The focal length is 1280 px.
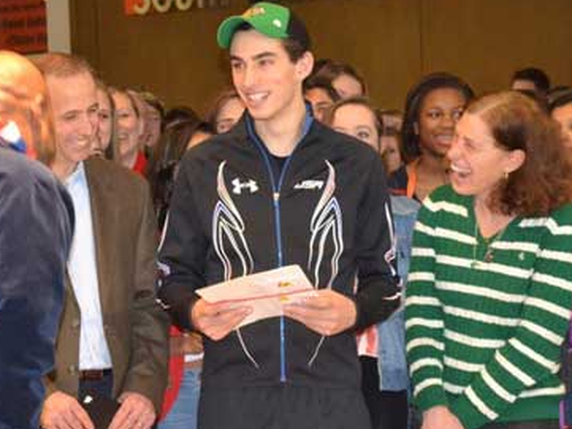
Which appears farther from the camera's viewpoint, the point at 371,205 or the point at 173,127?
the point at 173,127

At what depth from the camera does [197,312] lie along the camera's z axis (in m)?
3.65

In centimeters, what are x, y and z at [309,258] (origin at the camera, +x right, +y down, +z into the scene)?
(7, 13, 370)

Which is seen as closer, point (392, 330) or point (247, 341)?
point (247, 341)

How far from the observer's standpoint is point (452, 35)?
1166 centimetres

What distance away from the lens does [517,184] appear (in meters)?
4.24

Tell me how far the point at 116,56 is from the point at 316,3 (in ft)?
7.57

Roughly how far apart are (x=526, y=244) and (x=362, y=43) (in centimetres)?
804

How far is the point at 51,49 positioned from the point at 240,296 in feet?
14.5

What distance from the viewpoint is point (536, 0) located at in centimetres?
1134

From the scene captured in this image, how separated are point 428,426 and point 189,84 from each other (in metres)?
9.03

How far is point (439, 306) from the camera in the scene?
4274 mm

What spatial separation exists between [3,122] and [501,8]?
927cm

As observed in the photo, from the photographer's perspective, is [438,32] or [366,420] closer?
[366,420]

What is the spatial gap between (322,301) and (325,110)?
198 centimetres

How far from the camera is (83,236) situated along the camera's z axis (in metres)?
3.94

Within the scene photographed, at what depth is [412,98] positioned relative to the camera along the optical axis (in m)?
5.74

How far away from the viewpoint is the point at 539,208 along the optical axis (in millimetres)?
4221

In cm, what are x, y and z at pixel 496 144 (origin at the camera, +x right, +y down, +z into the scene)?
(70, -23, 428)

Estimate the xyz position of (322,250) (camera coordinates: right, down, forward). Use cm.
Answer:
(11, 11, 371)

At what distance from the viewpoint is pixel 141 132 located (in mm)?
6444

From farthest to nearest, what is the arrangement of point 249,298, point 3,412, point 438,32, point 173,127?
point 438,32, point 173,127, point 249,298, point 3,412

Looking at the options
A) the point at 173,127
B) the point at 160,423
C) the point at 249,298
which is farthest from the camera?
the point at 173,127
